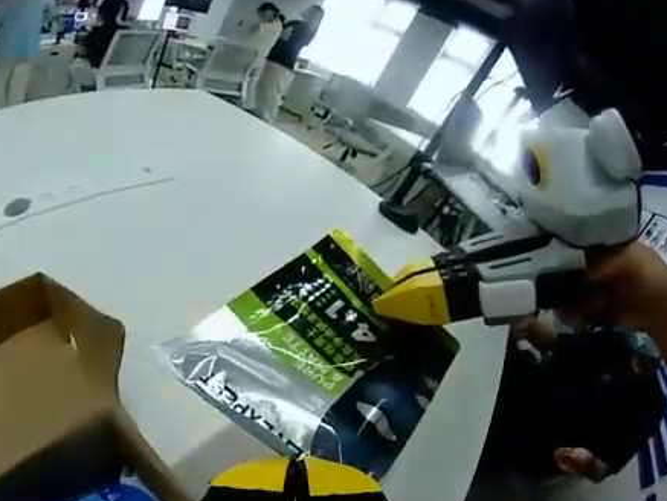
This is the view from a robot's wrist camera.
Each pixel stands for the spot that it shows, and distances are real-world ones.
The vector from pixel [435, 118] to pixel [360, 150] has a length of 190.3 centimetres.
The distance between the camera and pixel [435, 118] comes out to 390.2 centimetres.
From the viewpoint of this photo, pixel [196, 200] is 42.2 centimetres away.
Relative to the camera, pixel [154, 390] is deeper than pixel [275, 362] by 5.1 centimetres.
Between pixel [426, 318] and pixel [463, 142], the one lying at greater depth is pixel [463, 142].
